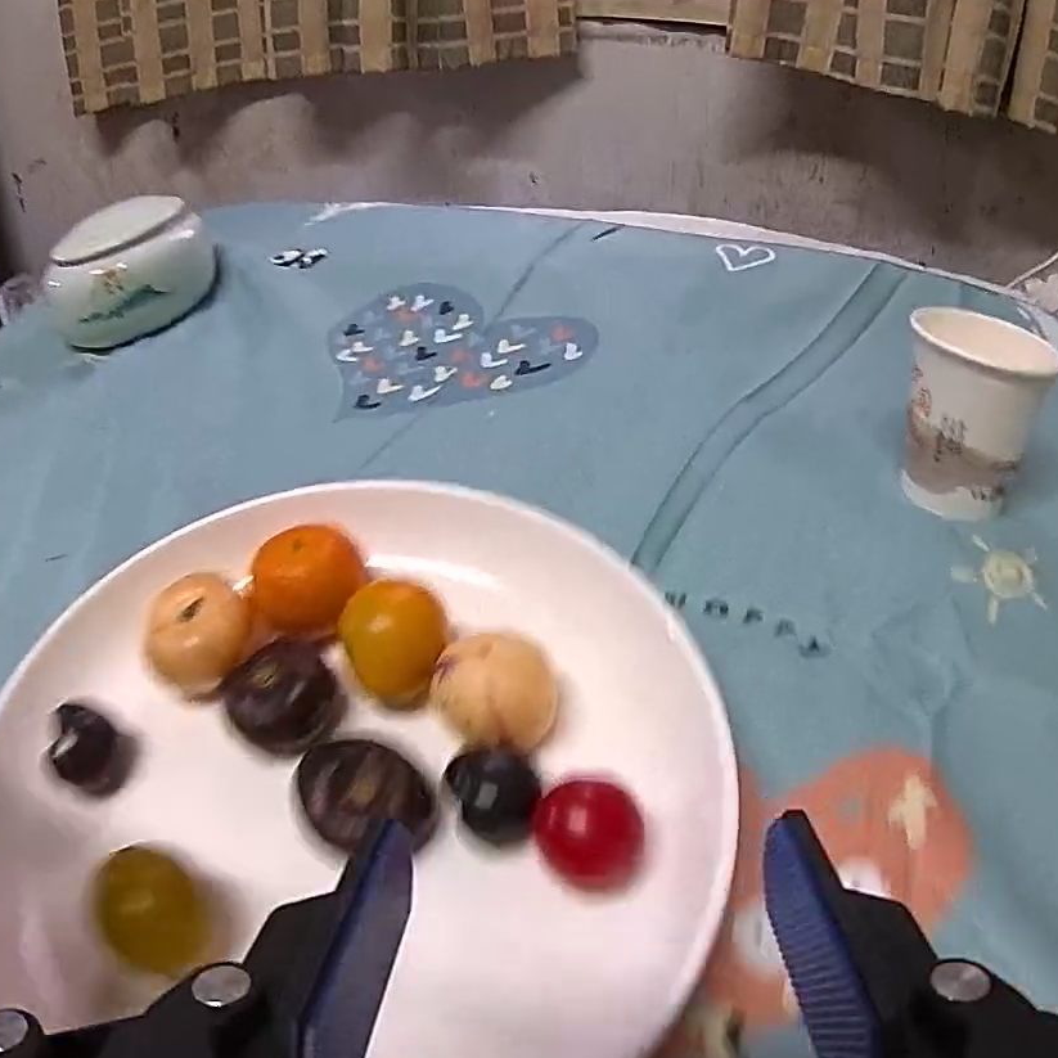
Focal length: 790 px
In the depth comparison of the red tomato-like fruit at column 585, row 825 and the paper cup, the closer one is the red tomato-like fruit.
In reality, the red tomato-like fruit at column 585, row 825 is 30 mm wide.
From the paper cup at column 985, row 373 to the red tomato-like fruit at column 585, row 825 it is 237 mm.
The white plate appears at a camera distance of 200 mm.
